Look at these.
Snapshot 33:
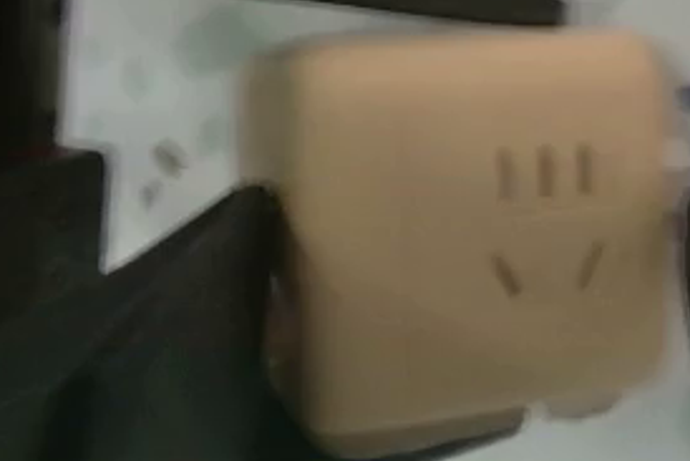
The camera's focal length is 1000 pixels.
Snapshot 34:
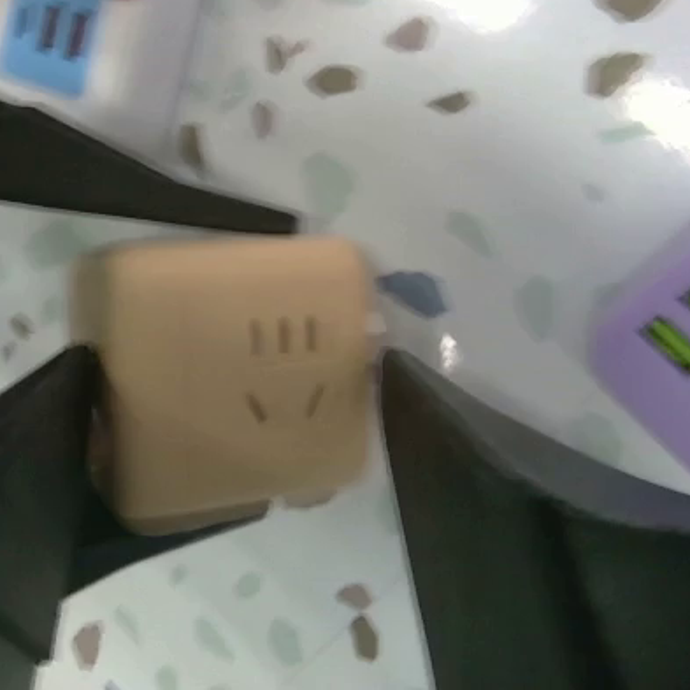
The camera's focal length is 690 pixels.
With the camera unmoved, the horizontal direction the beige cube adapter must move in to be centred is right.
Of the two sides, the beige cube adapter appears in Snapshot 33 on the right.
